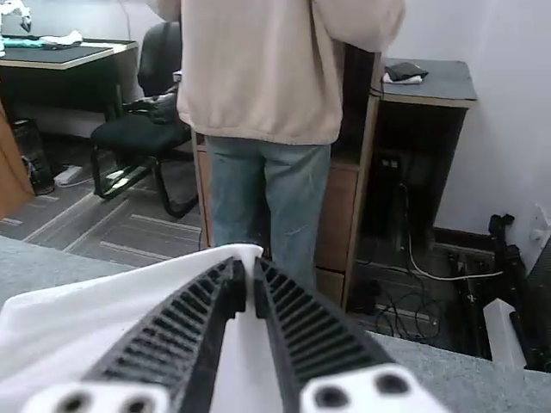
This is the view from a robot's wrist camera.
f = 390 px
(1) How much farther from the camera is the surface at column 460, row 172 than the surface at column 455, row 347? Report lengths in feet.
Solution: The surface at column 460, row 172 is 1.1 feet farther back.
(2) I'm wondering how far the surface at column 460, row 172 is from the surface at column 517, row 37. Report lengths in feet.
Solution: Roughly 1.8 feet.
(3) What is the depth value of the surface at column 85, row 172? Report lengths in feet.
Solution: About 7.6 feet from the camera.
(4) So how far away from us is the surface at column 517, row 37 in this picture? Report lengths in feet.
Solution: Looks like 4.6 feet.
